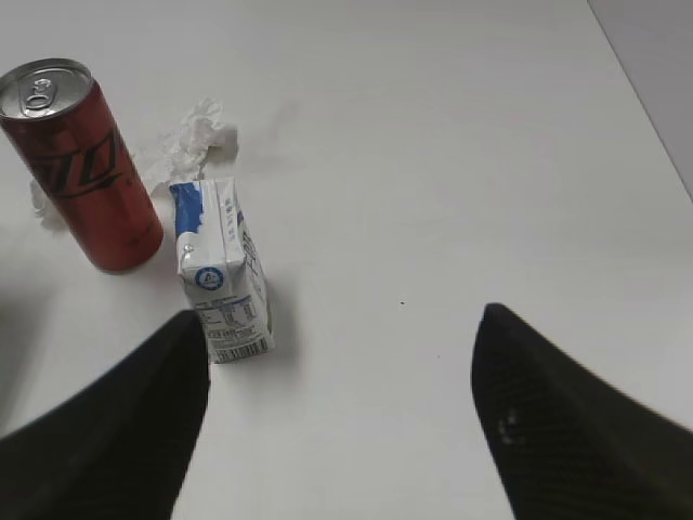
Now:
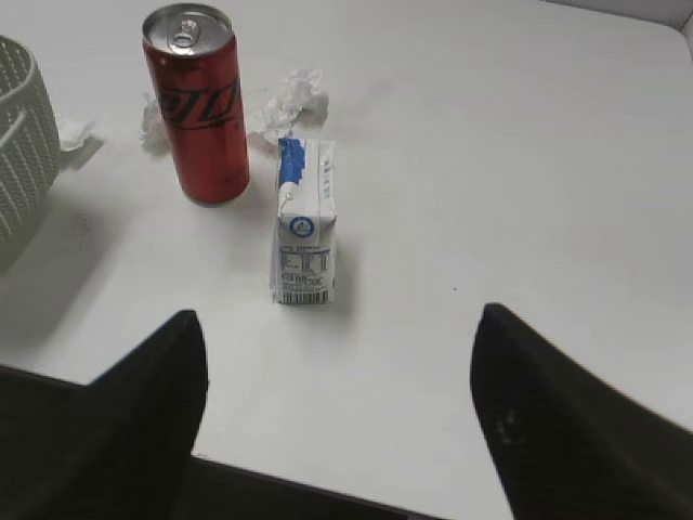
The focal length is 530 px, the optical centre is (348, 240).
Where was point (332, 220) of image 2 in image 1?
[242, 264]
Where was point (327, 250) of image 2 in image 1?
[247, 297]
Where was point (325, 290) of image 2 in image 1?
[261, 338]
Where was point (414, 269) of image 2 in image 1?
[356, 291]
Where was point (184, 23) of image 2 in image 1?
[37, 83]
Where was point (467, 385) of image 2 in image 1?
[434, 405]
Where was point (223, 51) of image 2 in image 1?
[87, 103]
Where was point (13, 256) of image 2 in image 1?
out of view
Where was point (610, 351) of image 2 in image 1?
[575, 333]
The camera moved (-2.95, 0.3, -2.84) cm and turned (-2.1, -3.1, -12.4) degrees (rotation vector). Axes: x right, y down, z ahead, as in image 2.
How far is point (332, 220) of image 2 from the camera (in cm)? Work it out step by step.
Match in image 1: (242, 264)
Lens distortion: small
With the camera's turn undone = (242, 264) rotated by (2.1, 3.1, 12.4) degrees = (271, 225)
Parallax in x = 271 - 332 = -61 px
Pixels from centre = 271 - 348 = -77 px
Depth = (focal length * move right - pixels from centre * move ahead) / parallax = (530 * (-2.95) - (-77) * (-2.84)) / (-61) = (-1563.5 - 218.68) / (-61) = -1782.18 / (-61) = 29.2 cm
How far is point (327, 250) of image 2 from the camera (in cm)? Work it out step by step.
Match in image 1: (247, 297)
Lens distortion: small
With the camera's turn undone = (247, 297) rotated by (2.1, 3.1, 12.4) degrees = (269, 257)
Parallax in x = 269 - 327 = -58 px
Pixels from centre = 269 - 348 = -79 px
Depth = (focal length * move right - pixels from centre * move ahead) / parallax = (530 * (-2.95) - (-79) * (-2.84)) / (-58) = (-1563.5 - 224.36) / (-58) = -1787.86 / (-58) = 30.8 cm
